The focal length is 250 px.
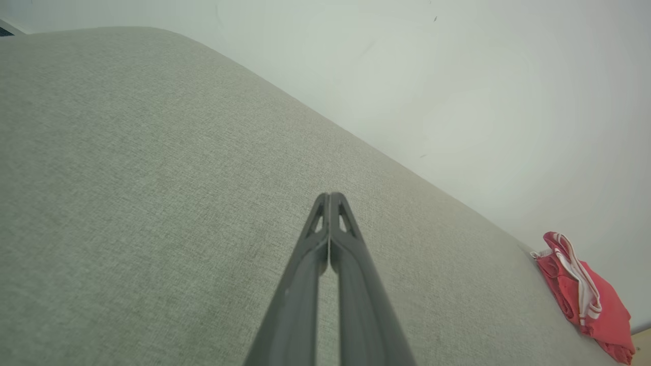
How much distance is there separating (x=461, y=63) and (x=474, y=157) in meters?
0.236

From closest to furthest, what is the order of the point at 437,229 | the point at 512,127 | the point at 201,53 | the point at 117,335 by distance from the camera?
the point at 117,335 < the point at 437,229 < the point at 201,53 < the point at 512,127

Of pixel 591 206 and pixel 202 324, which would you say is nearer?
pixel 202 324

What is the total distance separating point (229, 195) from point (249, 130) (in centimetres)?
10.4

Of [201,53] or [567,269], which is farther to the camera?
[567,269]

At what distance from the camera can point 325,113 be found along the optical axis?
1.990 ft

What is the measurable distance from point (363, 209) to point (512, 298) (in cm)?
24.3

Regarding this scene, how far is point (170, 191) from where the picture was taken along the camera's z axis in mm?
182

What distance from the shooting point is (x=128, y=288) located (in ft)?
0.445

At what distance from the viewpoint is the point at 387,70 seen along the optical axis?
54.4 centimetres

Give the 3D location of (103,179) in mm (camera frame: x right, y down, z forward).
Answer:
(-153, -10, 163)

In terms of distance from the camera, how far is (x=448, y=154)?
631mm

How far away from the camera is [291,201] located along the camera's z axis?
0.763 feet

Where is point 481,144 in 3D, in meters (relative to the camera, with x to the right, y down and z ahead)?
(0.389, -0.126, 0.608)

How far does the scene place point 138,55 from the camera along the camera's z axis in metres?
0.282

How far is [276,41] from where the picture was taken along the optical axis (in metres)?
0.533

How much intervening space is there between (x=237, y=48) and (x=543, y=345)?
2.443 ft
